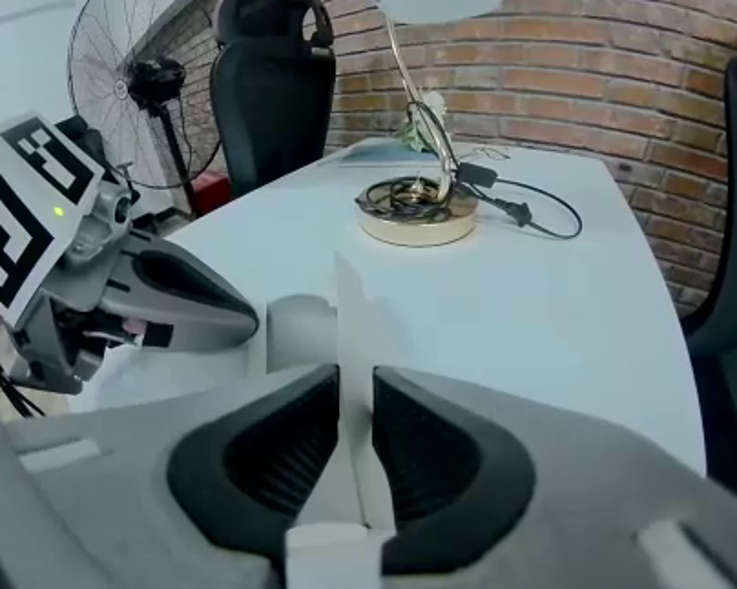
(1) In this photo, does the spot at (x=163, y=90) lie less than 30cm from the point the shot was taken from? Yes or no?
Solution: no
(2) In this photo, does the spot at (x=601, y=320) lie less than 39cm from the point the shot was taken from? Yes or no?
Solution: yes
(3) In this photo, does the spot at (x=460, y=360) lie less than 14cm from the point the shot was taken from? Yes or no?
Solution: no
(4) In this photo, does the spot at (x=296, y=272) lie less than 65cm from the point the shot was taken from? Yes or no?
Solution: yes
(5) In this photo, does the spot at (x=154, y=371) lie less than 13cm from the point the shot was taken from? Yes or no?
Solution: no
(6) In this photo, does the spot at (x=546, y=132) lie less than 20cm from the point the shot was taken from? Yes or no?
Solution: no
